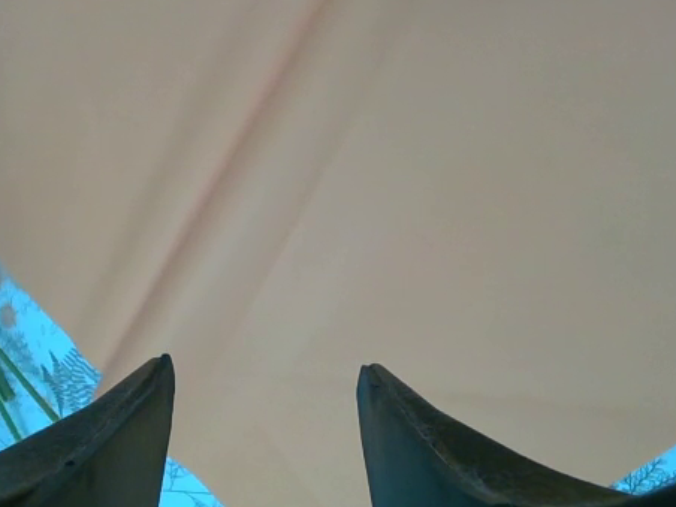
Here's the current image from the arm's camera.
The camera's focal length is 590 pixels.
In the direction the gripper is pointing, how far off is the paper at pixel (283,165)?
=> 7.3 in.
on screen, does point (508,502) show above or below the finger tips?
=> Below.
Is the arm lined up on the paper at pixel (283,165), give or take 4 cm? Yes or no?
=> No.
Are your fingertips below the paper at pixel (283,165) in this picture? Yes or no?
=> Yes.
